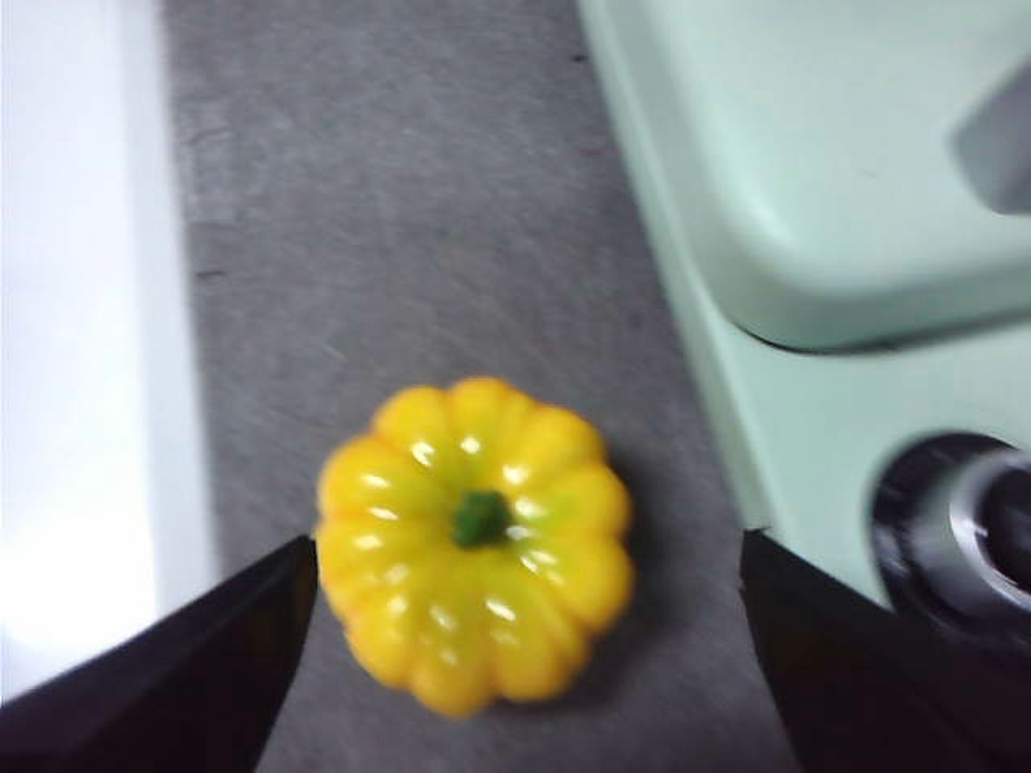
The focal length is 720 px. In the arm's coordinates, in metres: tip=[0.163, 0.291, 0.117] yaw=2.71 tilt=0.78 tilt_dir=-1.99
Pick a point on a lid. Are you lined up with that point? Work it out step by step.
Lid: pixel (846, 140)
Where the gripper would land if lowered vertically: (532, 597)
Offset right in the image ≈ 0.067 m
Offset up in the image ≈ 0.090 m
Image right, in the arm's axes = (cos(yaw), sin(yaw)) = (cos(2.71), sin(2.71)) = (-0.908, 0.418)
Image up, in the arm's axes = (-sin(yaw), cos(yaw)) = (-0.418, -0.908)
Move = offset right × image right + offset up × image up = 0.067 × (-0.908, 0.418) + 0.090 × (-0.418, -0.908) = (-0.098, -0.054) m
New position = tip + move = (0.163, 0.291) + (-0.098, -0.054) = (0.065, 0.237) m
Distance to move = √((-0.098)² + (-0.054)²) = 0.112 m
Lined up (within 0.02 m)? 0.112 ≥ 0.02, so no
